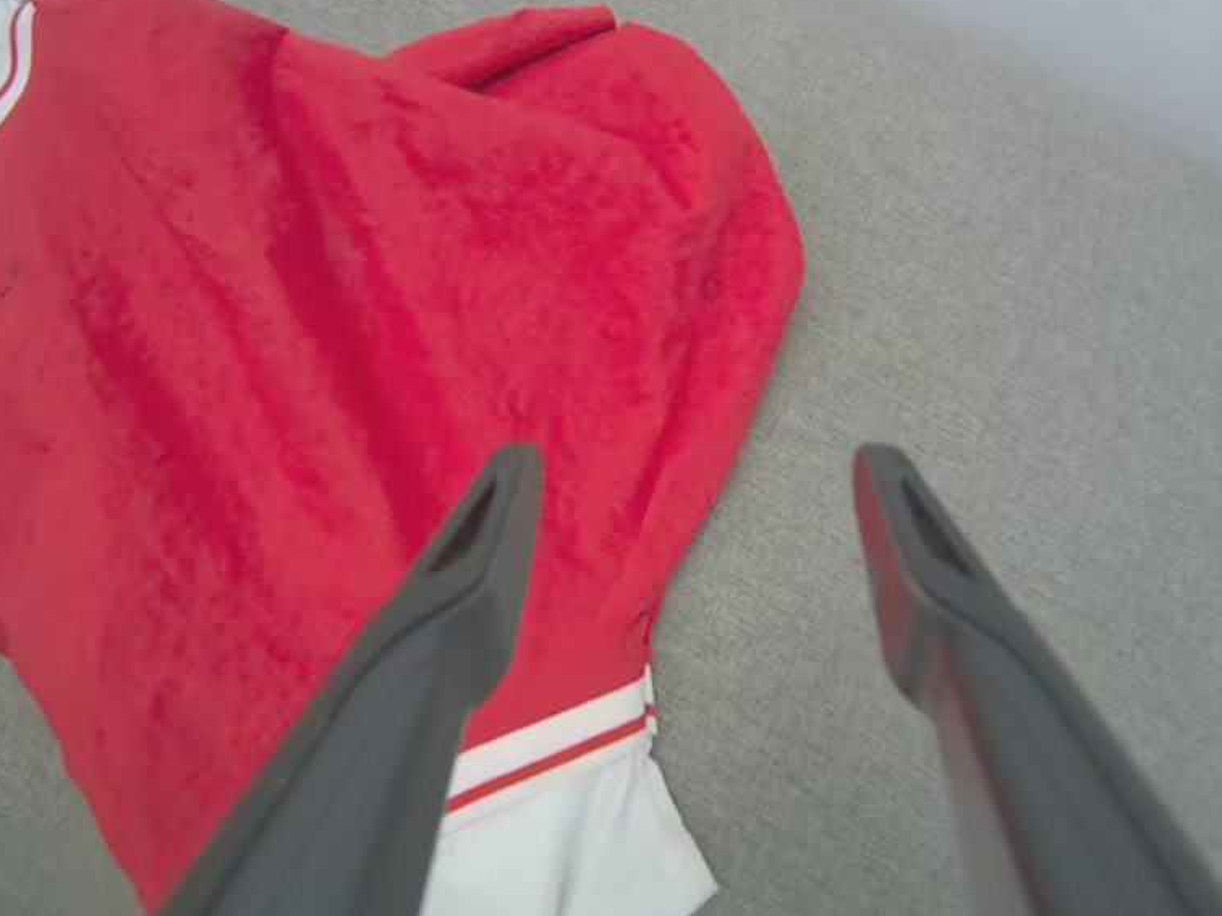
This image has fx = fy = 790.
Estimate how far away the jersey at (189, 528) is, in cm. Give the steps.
Real size ≈ 29.0 cm
Edge pixels: (145, 905), (250, 13)
Size in pixels = √((250 - 145)² + (905 - 13)²) = 898 px
Depth = focal length × real size / size in pixels = 790 × 29.0 / 898 = 25.5 cm
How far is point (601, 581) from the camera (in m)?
0.25
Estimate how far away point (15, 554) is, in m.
0.23
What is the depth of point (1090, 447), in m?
0.29
